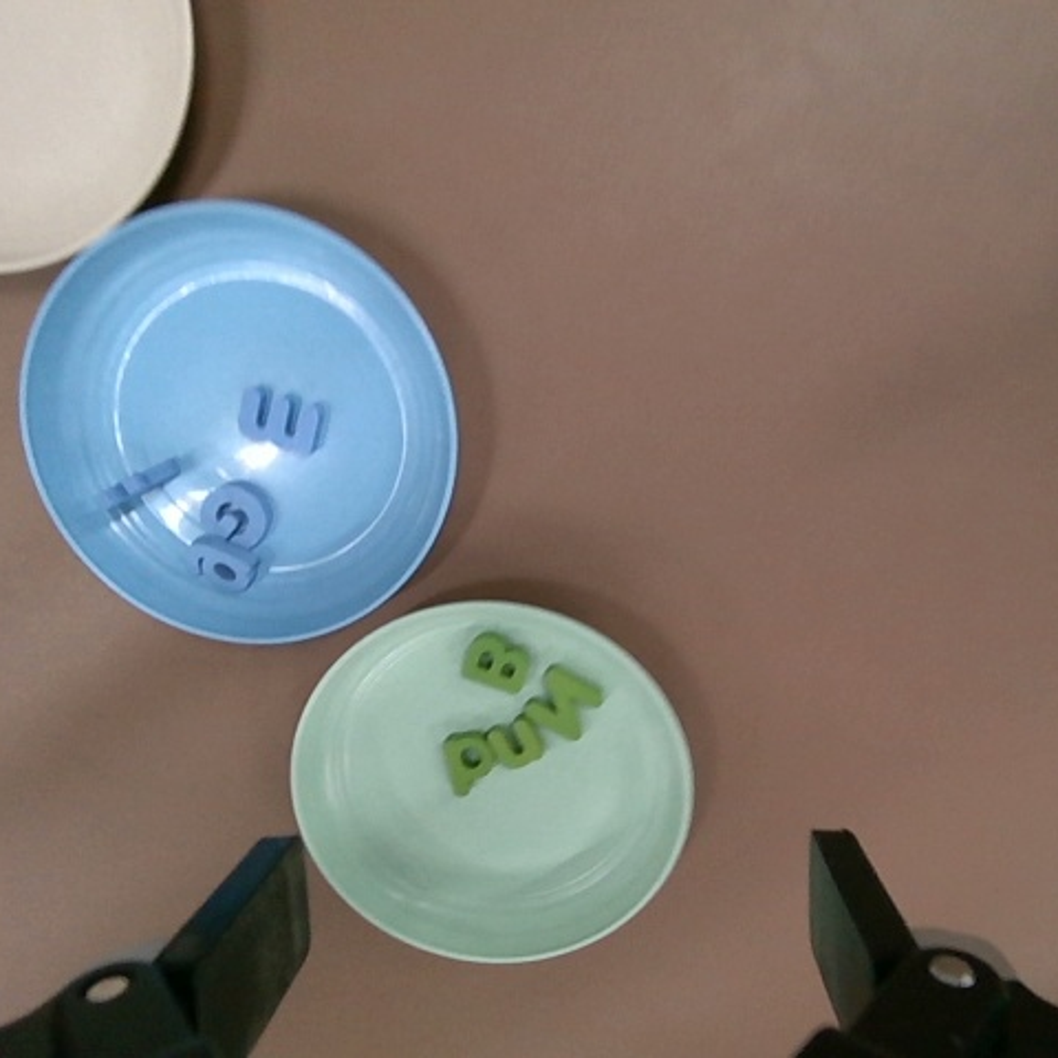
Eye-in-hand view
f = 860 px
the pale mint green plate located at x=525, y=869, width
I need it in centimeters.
I'd estimate 19.7 cm.
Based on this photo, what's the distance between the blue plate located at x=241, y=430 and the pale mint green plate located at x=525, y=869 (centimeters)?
Approximately 26.8 cm.
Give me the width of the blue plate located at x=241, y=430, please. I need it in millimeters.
196 mm, roughly.
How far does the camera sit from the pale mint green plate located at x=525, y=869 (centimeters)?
45.7 cm.
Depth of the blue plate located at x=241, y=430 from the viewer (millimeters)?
Roughly 395 mm.
